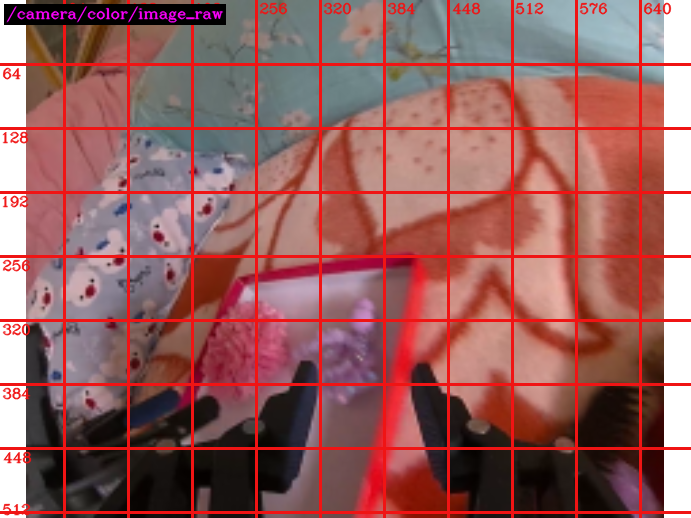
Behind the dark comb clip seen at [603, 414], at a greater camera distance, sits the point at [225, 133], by 36.6 centimetres.
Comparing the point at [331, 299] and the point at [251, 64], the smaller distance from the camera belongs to the point at [331, 299].
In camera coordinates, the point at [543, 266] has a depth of 18.7 centimetres.
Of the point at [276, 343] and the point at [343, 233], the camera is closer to the point at [276, 343].
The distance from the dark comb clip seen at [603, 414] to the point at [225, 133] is 59.4 centimetres.
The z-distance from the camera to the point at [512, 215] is 21.9 centimetres.
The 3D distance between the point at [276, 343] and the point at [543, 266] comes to 22.6 centimetres.
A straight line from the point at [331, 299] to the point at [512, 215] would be 17.0 centimetres long.
